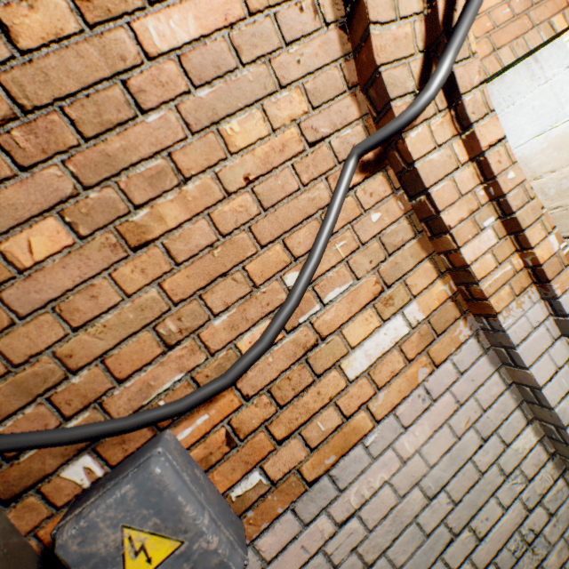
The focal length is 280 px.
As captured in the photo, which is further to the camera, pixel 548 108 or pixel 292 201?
pixel 548 108

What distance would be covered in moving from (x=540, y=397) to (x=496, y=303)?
1.41 feet

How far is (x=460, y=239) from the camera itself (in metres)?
1.00

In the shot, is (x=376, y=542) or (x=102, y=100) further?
(x=376, y=542)

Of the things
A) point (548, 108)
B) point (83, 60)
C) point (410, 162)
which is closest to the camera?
point (83, 60)

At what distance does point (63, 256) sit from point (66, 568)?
839mm

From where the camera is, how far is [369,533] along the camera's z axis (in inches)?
39.0

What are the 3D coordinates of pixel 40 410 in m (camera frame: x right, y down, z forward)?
(-0.64, 0.33, 0.75)

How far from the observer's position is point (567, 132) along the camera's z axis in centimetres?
223

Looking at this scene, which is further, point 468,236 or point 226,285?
point 468,236

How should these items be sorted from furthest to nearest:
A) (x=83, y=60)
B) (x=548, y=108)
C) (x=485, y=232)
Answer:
(x=548, y=108)
(x=485, y=232)
(x=83, y=60)

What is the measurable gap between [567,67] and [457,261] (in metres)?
2.24

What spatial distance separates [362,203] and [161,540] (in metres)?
1.11

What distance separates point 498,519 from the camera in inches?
44.2

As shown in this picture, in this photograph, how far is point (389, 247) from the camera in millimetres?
1044

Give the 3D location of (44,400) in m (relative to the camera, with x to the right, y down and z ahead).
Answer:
(-0.63, 0.30, 0.75)

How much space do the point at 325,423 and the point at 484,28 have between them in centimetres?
202

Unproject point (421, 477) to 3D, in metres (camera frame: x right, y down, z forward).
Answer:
(0.51, 0.71, 1.05)

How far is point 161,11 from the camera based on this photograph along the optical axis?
0.70 metres

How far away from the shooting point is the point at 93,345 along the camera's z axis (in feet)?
2.55

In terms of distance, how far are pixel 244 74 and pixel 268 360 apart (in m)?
0.86

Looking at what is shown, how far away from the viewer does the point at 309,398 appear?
956 mm

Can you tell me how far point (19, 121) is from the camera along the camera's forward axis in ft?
2.11
